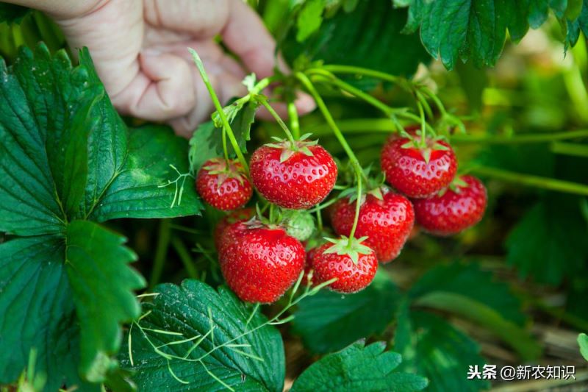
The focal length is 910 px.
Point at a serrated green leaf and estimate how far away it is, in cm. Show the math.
Position in the image: (195, 323)
Endpoints: (132, 330), (284, 358)
Span in the image = √((284 − 132)² + (358 − 330)²) = 155 px
Real span ≈ 5.6 cm
Depth = focal length × real span ÷ span in the image = 910 × 5.6 ÷ 155 = 32.9 cm
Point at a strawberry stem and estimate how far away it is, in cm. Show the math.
Position in the image: (343, 144)
Endpoints: (299, 72), (352, 244)
Span in the image = √((352 − 299)² + (244 − 72)²) = 180 px
Real span ≈ 6.8 cm
Depth = focal length × real span ÷ span in the image = 910 × 6.8 ÷ 180 = 34.4 cm
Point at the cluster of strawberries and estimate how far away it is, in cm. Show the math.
Position in the image: (306, 187)
Endpoints: (216, 233), (485, 189)
Span in the image = √((485 − 216)² + (233 − 189)²) = 273 px
Real span ≈ 9.9 cm
Depth = focal length × real span ÷ span in the image = 910 × 9.9 ÷ 273 = 33.0 cm
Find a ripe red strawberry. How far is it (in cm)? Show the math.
Position in the image: (293, 173)
Endpoints: (250, 168), (336, 178)
Span in the image = √((336 − 250)² + (178 − 168)²) = 87 px
Real span ≈ 3.0 cm
Depth = focal length × real span ÷ span in the image = 910 × 3.0 ÷ 87 = 31.4 cm
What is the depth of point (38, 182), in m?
0.326
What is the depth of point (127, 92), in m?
0.374
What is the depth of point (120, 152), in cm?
33.6
